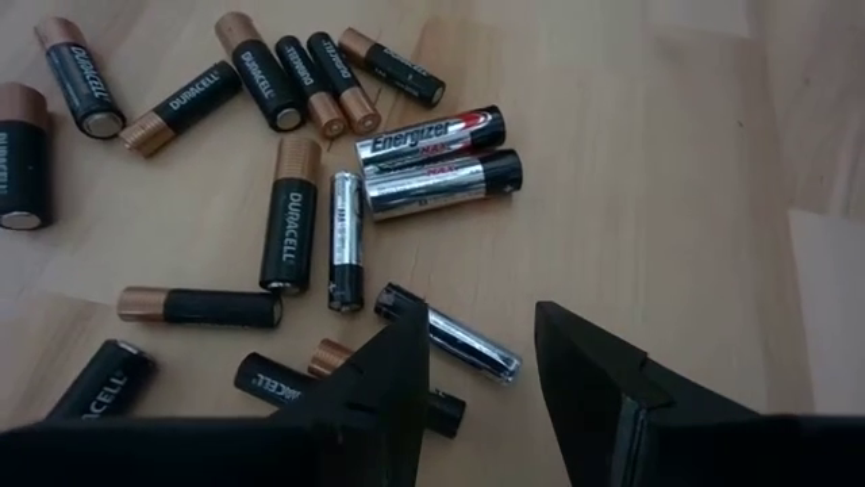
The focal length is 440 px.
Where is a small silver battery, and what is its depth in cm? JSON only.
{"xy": [415, 190], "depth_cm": 13.1}
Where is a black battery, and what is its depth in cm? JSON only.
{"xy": [100, 397], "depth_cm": 10.5}
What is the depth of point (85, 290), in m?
0.126
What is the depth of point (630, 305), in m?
0.132
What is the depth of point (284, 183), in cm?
12.9
